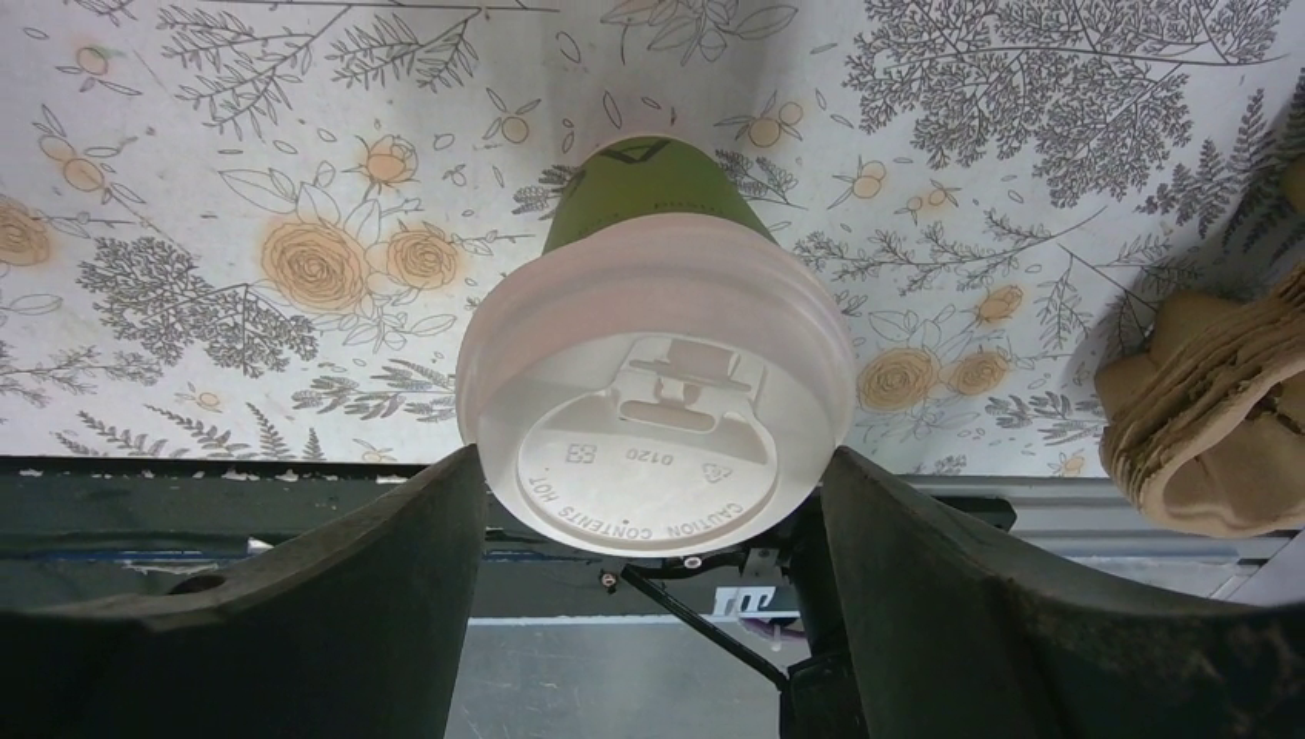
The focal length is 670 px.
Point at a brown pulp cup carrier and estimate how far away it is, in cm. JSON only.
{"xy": [1202, 399], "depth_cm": 25.7}
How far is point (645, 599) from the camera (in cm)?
40.7
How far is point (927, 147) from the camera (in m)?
0.25
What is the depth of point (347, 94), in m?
0.22
